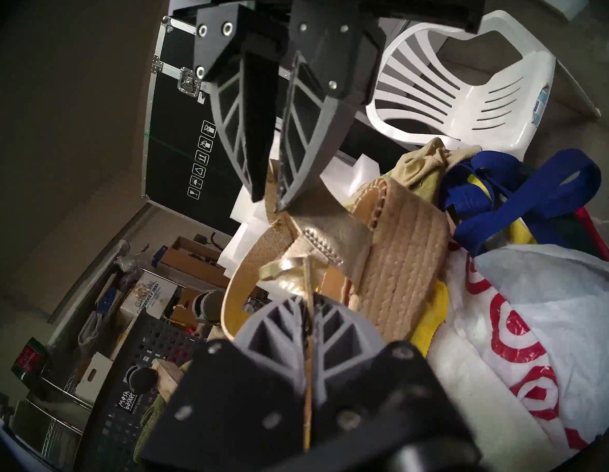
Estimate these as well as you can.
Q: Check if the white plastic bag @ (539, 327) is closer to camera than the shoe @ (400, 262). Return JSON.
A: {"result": true}
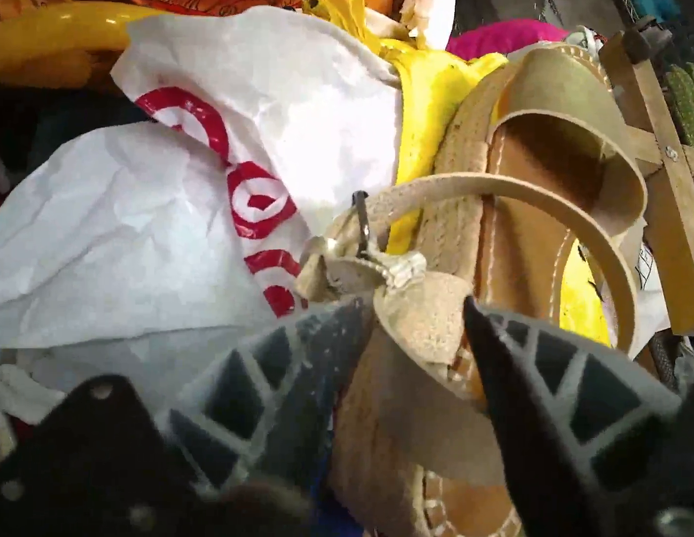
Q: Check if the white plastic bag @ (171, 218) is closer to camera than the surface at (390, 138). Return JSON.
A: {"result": true}
